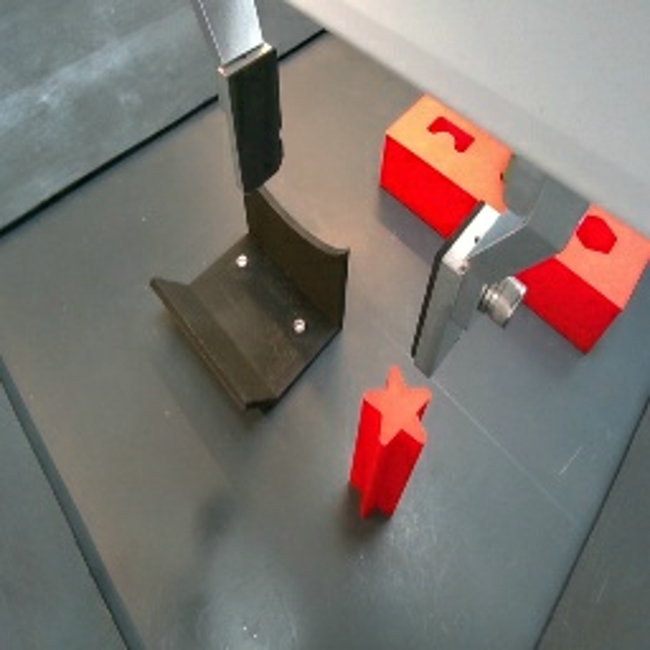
Q: i need the depth for pixel (181, 227)
1: 9.1 centimeters 2: 39.3 centimeters 3: 81.6 centimeters 4: 18.9 centimeters
A: 2
Q: Find the real distance, not the image one, between pixel (481, 410) and pixel (181, 227).
1: 242.1 centimeters 2: 30.3 centimeters 3: 121.1 centimeters 4: 60.5 centimeters
A: 2
Q: Distance of pixel (397, 90) from the lens?
1: 49.9 centimeters 2: 25.0 centimeters 3: 99.5 centimeters 4: 12.6 centimeters
A: 1
Q: how far away is pixel (87, 623) from pixel (615, 595)
1: 51.6 centimeters 2: 142.0 centimeters 3: 85.6 centimeters 4: 31.1 centimeters
A: 4
Q: Find the distance between pixel (539, 336) and the camera.
1: 22.9 centimeters 2: 34.1 centimeters
A: 2
Q: Can you tell how far pixel (87, 623) is from the camera?
1: 11.7 centimeters 2: 45.1 centimeters 3: 23.0 centimeters
A: 3
